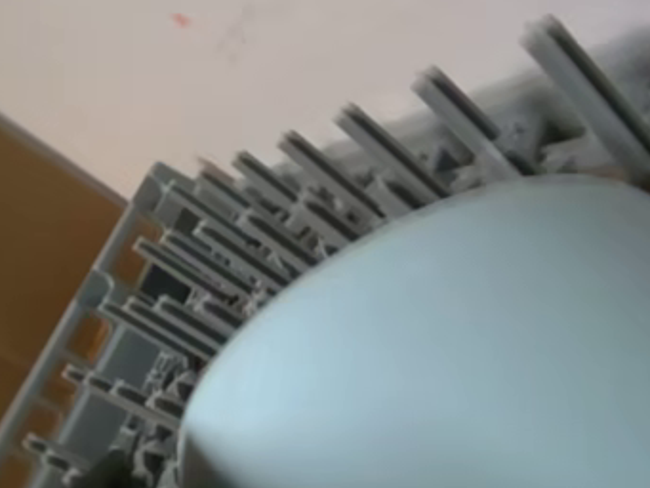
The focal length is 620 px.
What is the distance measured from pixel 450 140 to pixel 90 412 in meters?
0.332

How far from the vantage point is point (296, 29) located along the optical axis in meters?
0.368

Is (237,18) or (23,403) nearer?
(237,18)

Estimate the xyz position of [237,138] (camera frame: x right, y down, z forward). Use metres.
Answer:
(-0.072, -0.085, 0.496)

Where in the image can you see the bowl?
(492, 397)

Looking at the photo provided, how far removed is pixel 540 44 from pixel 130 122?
40.3 centimetres

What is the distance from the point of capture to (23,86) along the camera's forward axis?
1.858 feet

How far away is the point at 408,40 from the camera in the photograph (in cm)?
34.4

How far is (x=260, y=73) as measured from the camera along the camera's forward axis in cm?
41.5

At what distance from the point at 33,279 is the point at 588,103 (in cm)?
58.9

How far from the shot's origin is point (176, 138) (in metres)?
0.536

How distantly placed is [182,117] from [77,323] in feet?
0.614

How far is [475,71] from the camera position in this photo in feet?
1.132

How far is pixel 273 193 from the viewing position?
1.345 ft

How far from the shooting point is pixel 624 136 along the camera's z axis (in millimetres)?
253

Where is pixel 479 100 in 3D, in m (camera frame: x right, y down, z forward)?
(0.083, -0.078, 0.354)

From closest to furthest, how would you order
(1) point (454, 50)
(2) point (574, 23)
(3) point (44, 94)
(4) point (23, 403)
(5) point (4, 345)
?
1. (2) point (574, 23)
2. (1) point (454, 50)
3. (4) point (23, 403)
4. (3) point (44, 94)
5. (5) point (4, 345)

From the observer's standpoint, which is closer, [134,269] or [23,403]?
[23,403]
